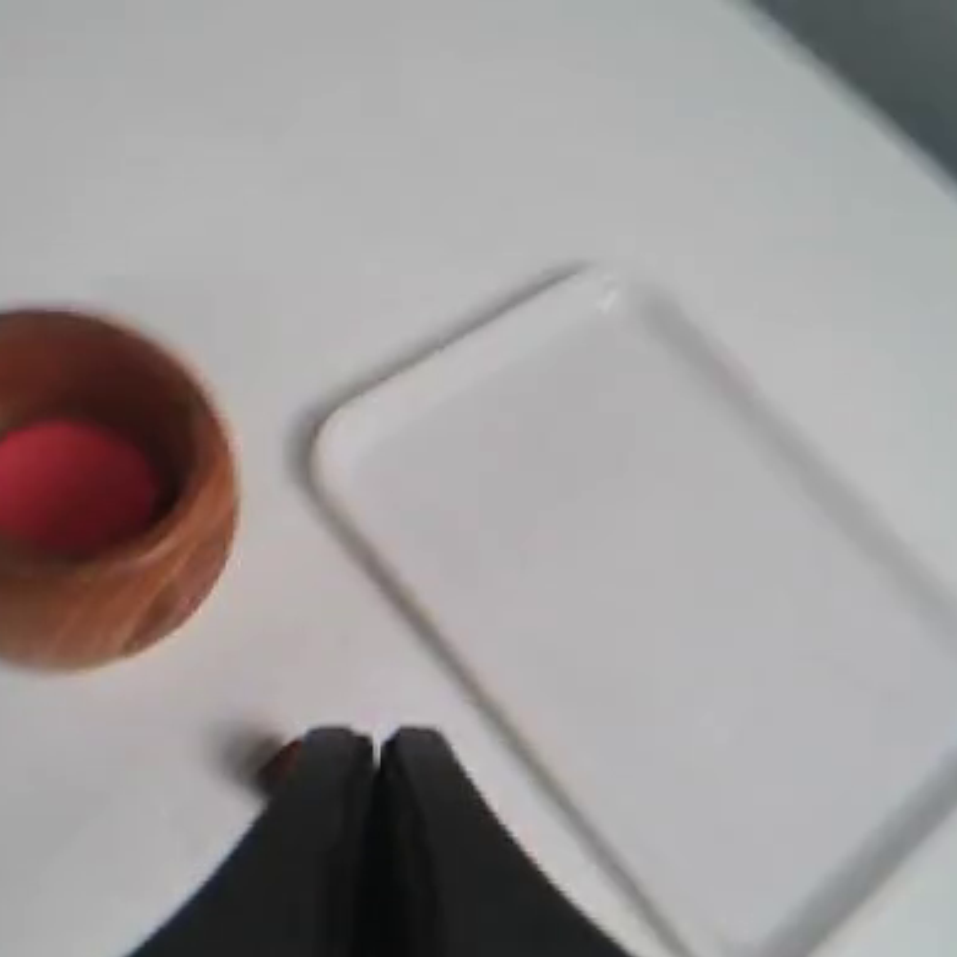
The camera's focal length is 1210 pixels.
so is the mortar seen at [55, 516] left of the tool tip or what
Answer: Yes
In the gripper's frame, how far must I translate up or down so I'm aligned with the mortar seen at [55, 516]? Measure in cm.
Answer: For the arm to point straight at the mortar seen at [55, 516], its up/down shift in the gripper's frame is 4.1cm down.
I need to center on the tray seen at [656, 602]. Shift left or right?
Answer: To grasp the tray seen at [656, 602], the jaws have to slide right.
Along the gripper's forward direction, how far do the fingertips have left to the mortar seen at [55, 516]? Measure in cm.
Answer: To be level with the mortar seen at [55, 516], the gripper must still advance 22.8cm.
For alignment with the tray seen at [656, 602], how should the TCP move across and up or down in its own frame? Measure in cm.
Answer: In the gripper's own frame, pointing the fingers straight at the tray seen at [656, 602] calls for a shift of 12.3cm right and 12.1cm down.
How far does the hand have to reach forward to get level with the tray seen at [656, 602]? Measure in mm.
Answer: Along the gripper's pointing direction, the tray seen at [656, 602] lies ahead of the fingertips by 348mm.
